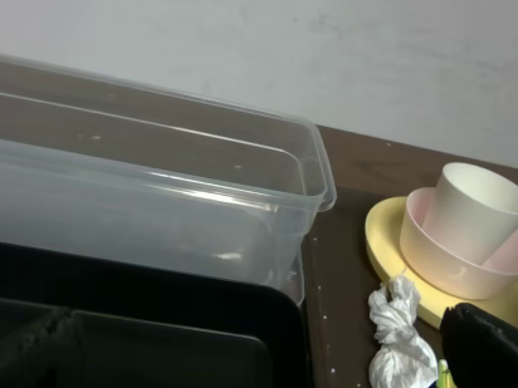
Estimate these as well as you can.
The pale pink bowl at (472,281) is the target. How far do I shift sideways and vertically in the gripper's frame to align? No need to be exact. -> It's 17 cm right and 15 cm down in the gripper's frame.
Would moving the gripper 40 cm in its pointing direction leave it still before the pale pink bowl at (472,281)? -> no
